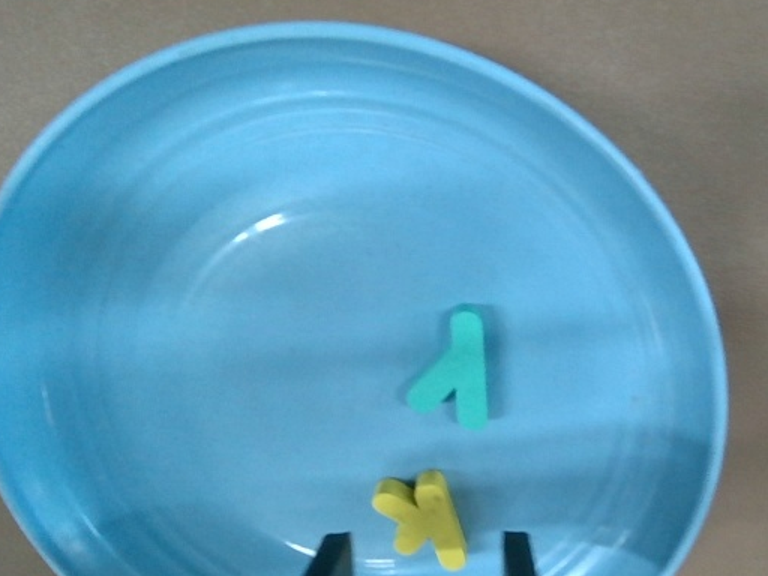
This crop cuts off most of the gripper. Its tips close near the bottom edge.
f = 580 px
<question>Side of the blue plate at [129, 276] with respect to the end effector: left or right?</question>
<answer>Left</answer>
